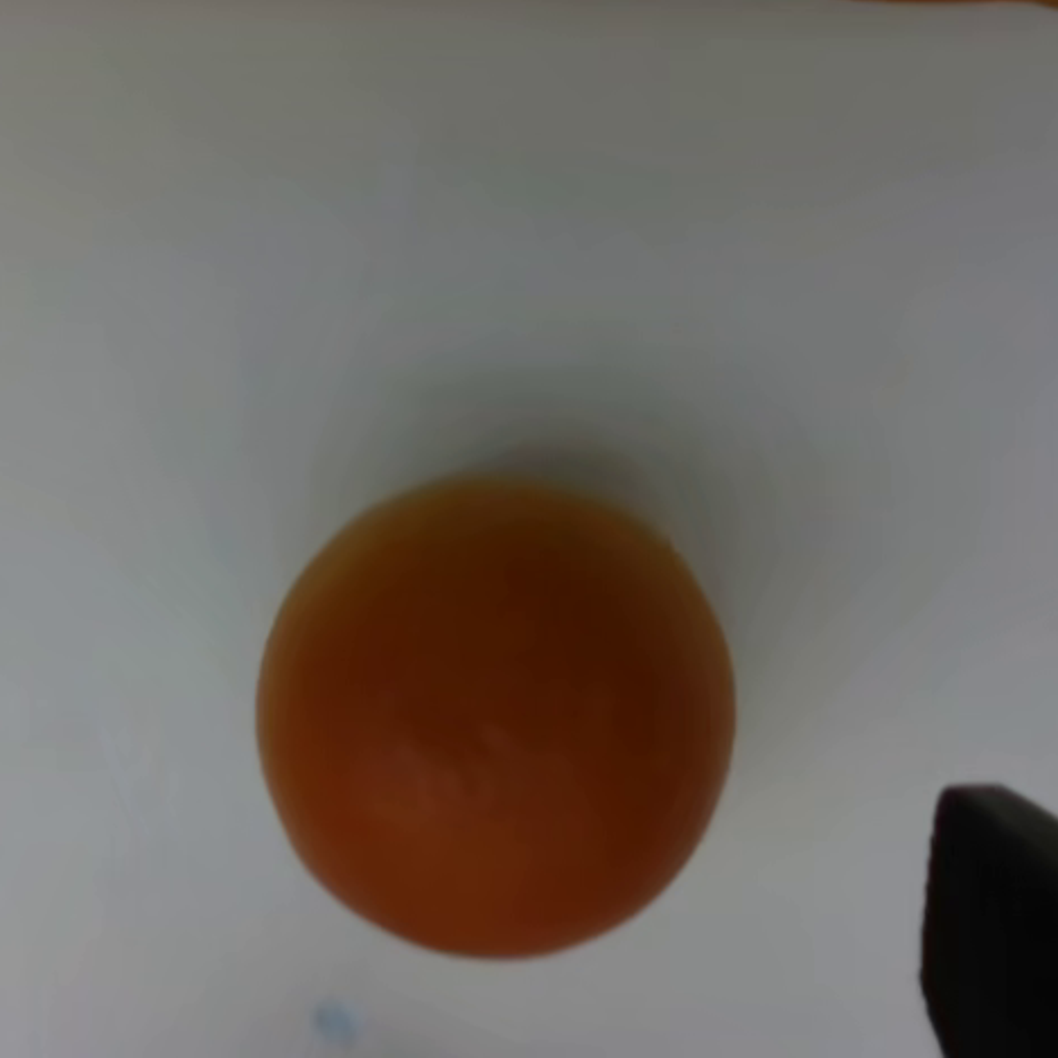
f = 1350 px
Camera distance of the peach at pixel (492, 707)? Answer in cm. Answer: About 17.8 centimeters
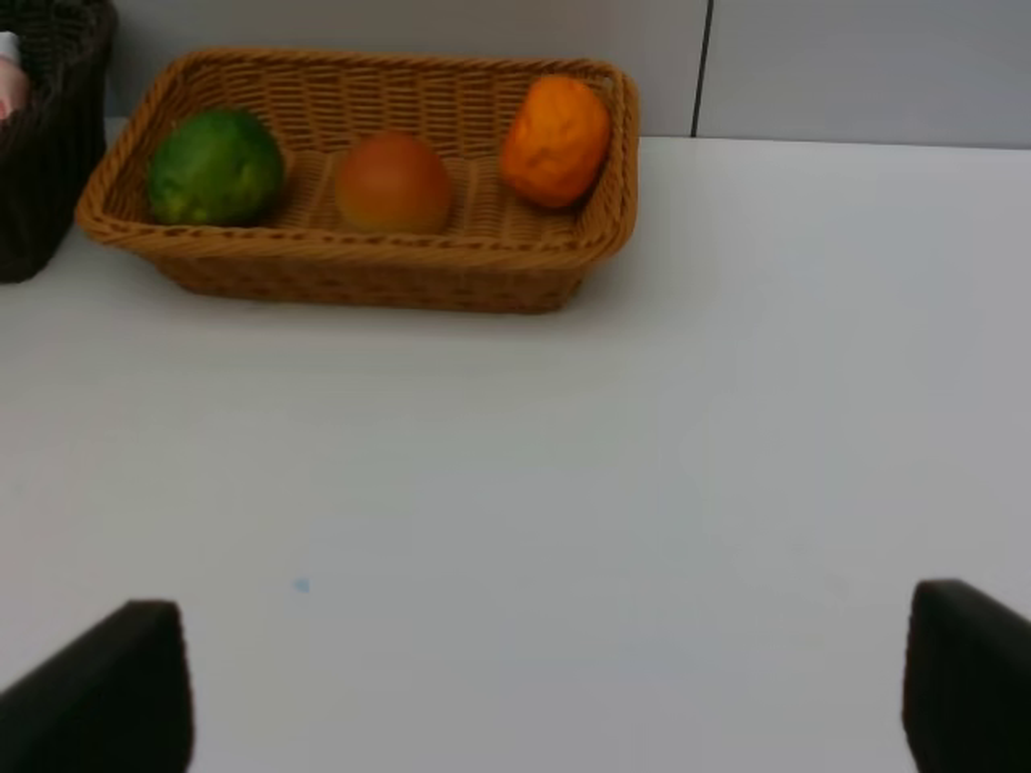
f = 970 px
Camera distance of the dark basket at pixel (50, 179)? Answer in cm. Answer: About 57.4 centimeters
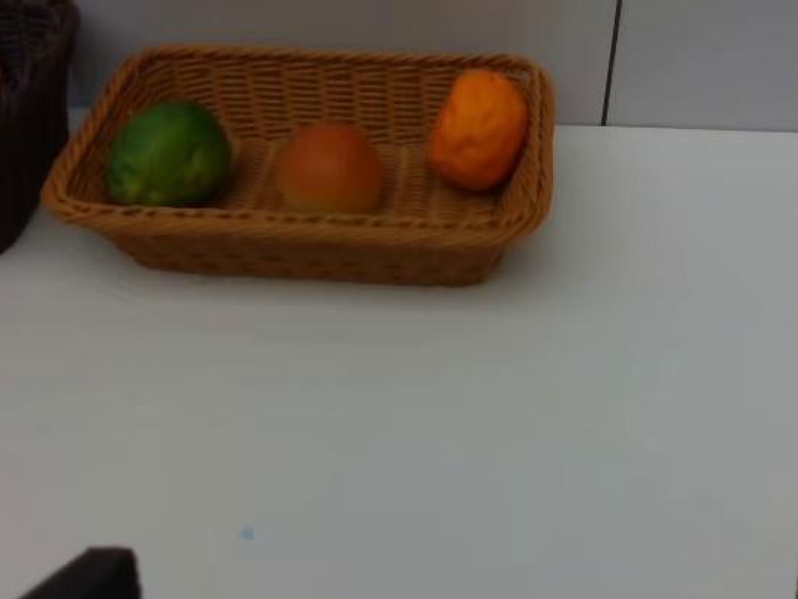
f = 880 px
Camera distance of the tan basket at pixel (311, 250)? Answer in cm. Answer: About 52.5 centimeters
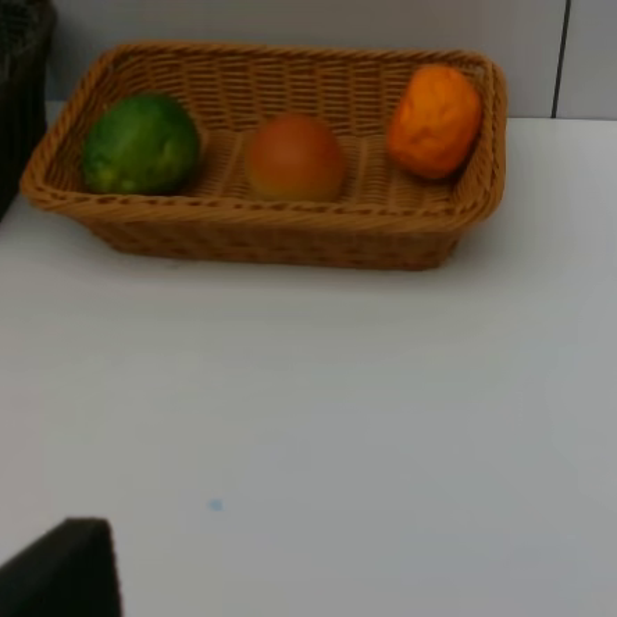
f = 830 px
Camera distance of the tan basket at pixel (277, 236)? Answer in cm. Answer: About 52.5 centimeters
